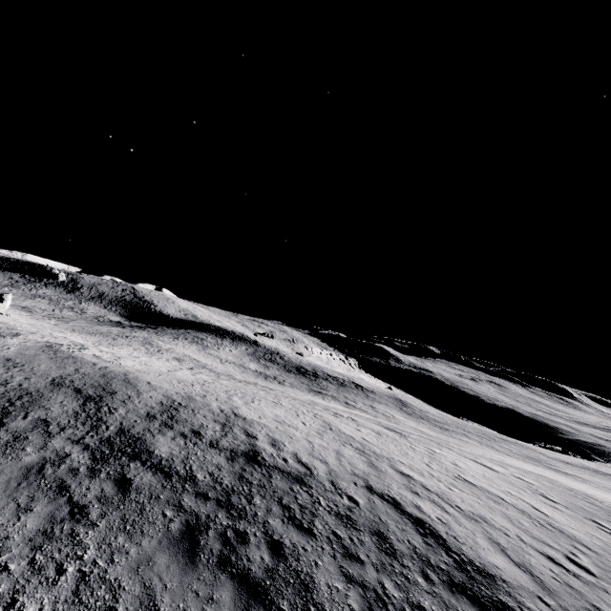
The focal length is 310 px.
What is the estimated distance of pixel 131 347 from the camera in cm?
3822

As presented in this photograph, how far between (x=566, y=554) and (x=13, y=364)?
21.5m

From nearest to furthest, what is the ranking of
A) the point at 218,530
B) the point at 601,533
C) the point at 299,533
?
the point at 218,530 < the point at 299,533 < the point at 601,533

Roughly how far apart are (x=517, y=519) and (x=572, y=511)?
5952 mm

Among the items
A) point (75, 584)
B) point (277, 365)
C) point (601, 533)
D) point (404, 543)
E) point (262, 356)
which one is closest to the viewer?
point (75, 584)

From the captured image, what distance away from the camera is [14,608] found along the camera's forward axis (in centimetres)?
462

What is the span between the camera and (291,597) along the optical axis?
19.6 ft

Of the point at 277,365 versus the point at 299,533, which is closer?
the point at 299,533

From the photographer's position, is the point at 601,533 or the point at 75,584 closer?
the point at 75,584

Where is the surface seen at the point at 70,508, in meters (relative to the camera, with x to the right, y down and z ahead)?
(-5.06, 4.36, 6.57)

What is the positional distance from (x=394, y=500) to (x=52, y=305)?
299ft

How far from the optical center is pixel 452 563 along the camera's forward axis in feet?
26.6

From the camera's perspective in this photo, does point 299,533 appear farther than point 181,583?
Yes

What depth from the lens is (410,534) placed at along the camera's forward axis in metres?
8.83

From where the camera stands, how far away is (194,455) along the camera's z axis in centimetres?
962

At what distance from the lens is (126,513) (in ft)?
22.6

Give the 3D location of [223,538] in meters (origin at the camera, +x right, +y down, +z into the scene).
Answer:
(-1.85, 5.28, 6.91)

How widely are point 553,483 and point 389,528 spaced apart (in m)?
19.3

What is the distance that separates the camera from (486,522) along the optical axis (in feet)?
35.6

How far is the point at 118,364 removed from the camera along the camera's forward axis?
664 inches

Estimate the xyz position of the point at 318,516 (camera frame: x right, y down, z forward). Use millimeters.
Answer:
(356, 5840, 8438)

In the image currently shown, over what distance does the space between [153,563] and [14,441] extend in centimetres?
530

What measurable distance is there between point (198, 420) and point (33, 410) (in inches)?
202
